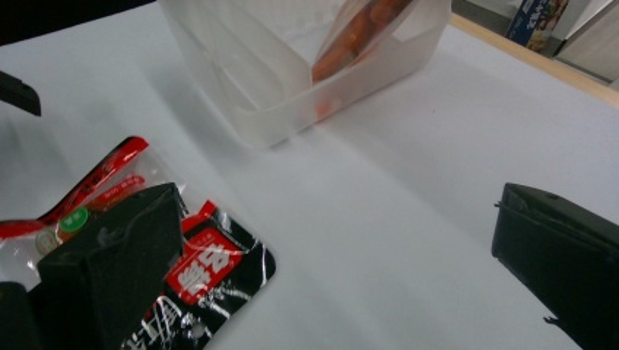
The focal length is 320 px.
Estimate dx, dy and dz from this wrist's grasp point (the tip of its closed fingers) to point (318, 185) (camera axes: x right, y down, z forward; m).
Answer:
(-0.001, 0.002, 0.128)

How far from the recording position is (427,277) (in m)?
0.20

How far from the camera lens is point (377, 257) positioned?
20.8cm

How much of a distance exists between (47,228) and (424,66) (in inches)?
13.34

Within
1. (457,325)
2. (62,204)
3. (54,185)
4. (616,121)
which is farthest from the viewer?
(616,121)

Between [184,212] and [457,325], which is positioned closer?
[457,325]

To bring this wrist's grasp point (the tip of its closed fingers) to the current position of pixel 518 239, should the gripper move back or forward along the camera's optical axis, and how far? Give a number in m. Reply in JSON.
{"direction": "back", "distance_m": 0.035}

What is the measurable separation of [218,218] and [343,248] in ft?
0.28

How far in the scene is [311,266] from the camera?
0.672 feet

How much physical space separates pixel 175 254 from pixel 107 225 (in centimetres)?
2.1

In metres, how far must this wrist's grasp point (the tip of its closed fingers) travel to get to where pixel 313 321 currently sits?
0.11

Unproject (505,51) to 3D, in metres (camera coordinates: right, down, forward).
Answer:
(0.230, -0.144, 0.368)

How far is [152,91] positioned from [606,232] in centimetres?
33.1

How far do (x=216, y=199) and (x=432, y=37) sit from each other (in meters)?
0.23

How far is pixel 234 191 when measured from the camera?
0.781ft

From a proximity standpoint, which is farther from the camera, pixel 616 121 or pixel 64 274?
pixel 616 121

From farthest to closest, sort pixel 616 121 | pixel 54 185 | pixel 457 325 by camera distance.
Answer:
pixel 616 121 > pixel 54 185 > pixel 457 325

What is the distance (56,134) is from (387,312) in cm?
30.1

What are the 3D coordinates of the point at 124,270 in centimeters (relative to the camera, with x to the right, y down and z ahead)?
(-3.7, 1.9, 6.3)

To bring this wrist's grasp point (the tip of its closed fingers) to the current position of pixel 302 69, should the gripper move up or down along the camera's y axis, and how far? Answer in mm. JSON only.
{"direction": "up", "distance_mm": 82}

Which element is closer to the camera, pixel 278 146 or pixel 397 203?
pixel 397 203

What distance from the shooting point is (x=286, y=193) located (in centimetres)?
23.7

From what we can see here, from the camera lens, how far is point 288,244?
0.701ft

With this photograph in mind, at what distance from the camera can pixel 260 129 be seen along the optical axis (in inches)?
9.20

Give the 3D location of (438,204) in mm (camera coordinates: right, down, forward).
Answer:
(94, 22, 230)

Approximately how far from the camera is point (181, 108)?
0.29 m

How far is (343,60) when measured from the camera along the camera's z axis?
0.25m
